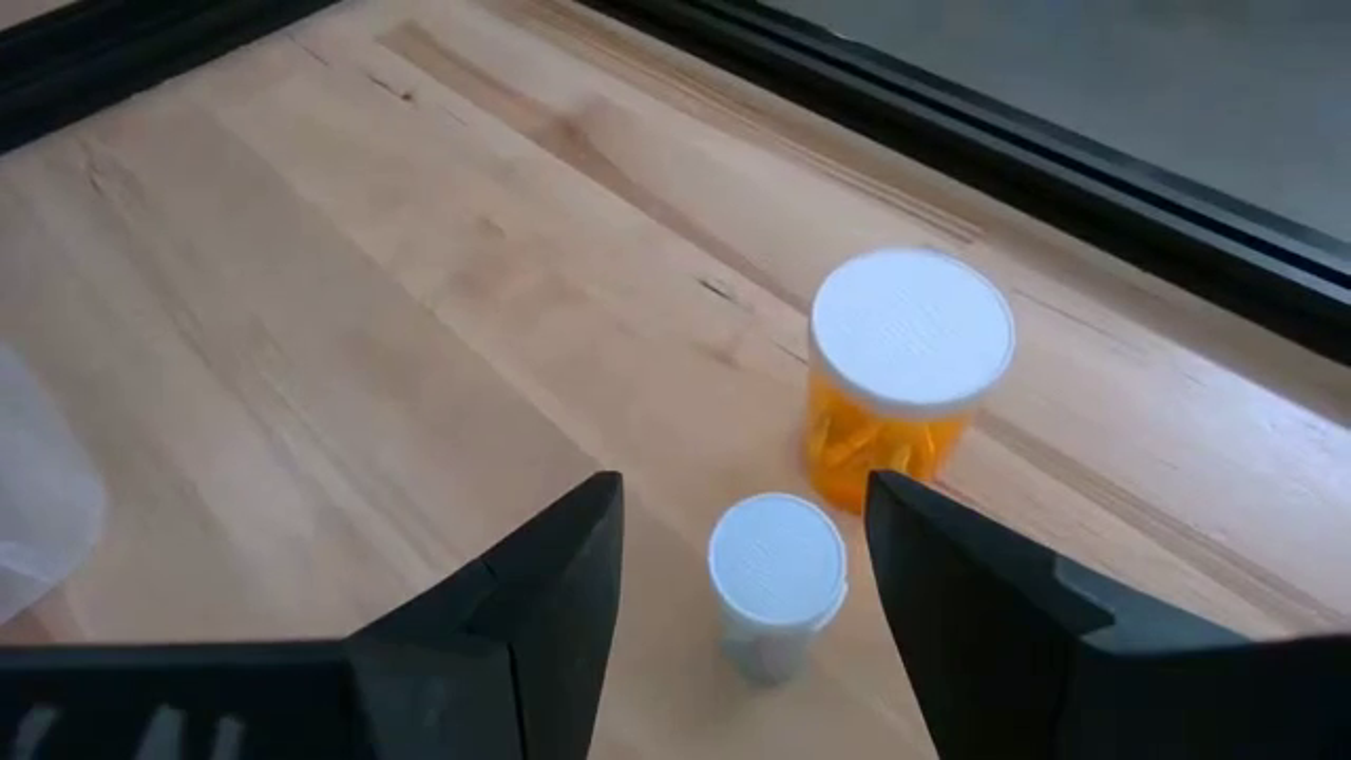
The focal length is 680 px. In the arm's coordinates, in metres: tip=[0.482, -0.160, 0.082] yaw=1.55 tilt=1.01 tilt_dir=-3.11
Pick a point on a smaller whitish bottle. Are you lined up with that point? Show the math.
Smaller whitish bottle: at (779, 575)
Going straight down, the gripper lands at: (759, 558)
Error right in the picture ~ 0.004 m
Error up in the picture ~ -0.003 m
Picture right, in the arm's axes = (cos(yaw), sin(yaw)) = (cos(1.55), sin(1.55)) = (0.021, 1.000)
Picture up, in the arm's axes = (-sin(yaw), cos(yaw)) = (-1.000, 0.021)
Move = error right * picture right + error up * picture up = 0.004 * (0.021, 1.000) + (-0.003) * (-1.000, 0.021) = (0.003, 0.004) m
New position = tip + move = (0.482, -0.160) + (0.003, 0.004) = (0.485, -0.156) m
Length of the move = sqrt(0.003**2 + 0.004**2) = 0.005 m
Lined up (within 0.02 m)? 0.005 < 0.02, so yes
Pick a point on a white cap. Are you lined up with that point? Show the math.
White cap: at (908, 381)
Going straight down, the gripper lands at: (759, 558)
Error right in the picture ~ 0.033 m
Error up in the picture ~ 0.036 m
Picture right, in the arm's axes = (cos(yaw), sin(yaw)) = (cos(1.55), sin(1.55)) = (0.021, 1.000)
Picture up, in the arm's axes = (-sin(yaw), cos(yaw)) = (-1.000, 0.021)
Move = error right * picture right + error up * picture up = 0.033 * (0.021, 1.000) + 0.036 * (-1.000, 0.021) = (-0.035, 0.034) m
New position = tip + move = (0.482, -0.160) + (-0.035, 0.034) = (0.447, -0.126) m
Length of the move = sqrt((-0.035)**2 + 0.034**2) = 0.049 m
Lined up (within 0.02 m)? 0.049 >= 0.02, so no
